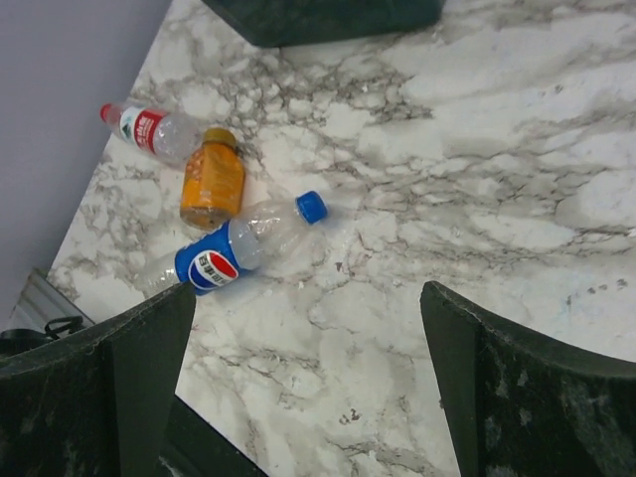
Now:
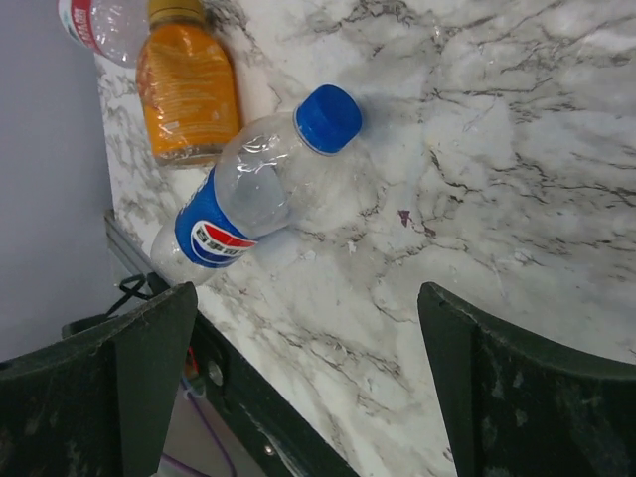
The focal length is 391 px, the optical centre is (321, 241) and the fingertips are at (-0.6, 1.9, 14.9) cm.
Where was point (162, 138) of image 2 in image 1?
[196, 198]
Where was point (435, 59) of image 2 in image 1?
[366, 193]
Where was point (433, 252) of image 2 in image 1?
[352, 284]
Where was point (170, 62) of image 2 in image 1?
[214, 161]
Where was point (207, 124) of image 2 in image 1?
[226, 199]
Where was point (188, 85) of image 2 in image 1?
[221, 176]
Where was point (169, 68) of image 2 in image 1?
[213, 163]
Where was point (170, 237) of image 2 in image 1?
[166, 263]
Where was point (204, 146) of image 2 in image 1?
[220, 210]
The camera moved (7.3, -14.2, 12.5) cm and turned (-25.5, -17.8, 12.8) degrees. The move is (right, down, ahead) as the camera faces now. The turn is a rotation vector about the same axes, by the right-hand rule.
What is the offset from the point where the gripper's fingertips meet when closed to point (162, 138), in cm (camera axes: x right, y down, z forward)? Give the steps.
Same point in image 1: (196, 198)
Lens distortion: small
Without the rotation = (196, 198) rotated by (25.5, 17.8, -12.8) degrees = (286, 27)
Disparity in x = 286 - 162 = 124 px
Pixels from centre = 286 - 321 = -35 px
Depth = (focal length × move right - pixels from centre × move ahead) / disparity = (391 × 7.3 - (-35) × 12.5) / 124 = (2854.3 - (-437.5)) / 124 = 3291.8 / 124 = 26.5 cm
Right of the camera = (x - centre x) × depth / focal length = (162 - 321) × 26.5 / 391 = -10.8 cm
Down from the camera = (y - centre y) × depth / focal length = (138 - 241) × 26.5 / 391 = -7.0 cm
From the fingertips = (right, down, depth) - fingertips = (-10.8, -7.0, 26.5) - (-0.6, 1.9, 14.9) = (-10.2, -8.9, 11.6) cm
Would closing now pinch that exact spot? no
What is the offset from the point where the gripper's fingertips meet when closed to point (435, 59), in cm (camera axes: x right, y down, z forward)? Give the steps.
Same point in image 1: (366, 193)
Lens distortion: small
Without the rotation = (366, 193) rotated by (25.5, 17.8, -12.8) degrees = (482, -53)
Disparity in y = -53 - 59 = -112 px
Pixels from centre = -53 - 241 = -294 px
Depth = (focal length × move down - pixels from centre × move ahead) / disparity = (391 × (-14.2) - (-294) × 12.5) / (-112) = (-5552.2 - (-3675)) / (-112) = -1877.2 / (-112) = 16.8 cm
Right of the camera ≈ 5.0 cm
Down from the camera ≈ -7.9 cm
From the fingertips = (right, down, depth) - fingertips = (5.0, -7.9, 16.8) - (-0.6, 1.9, 14.9) = (5.6, -9.8, 1.9) cm
Would closing now pinch that exact spot? no
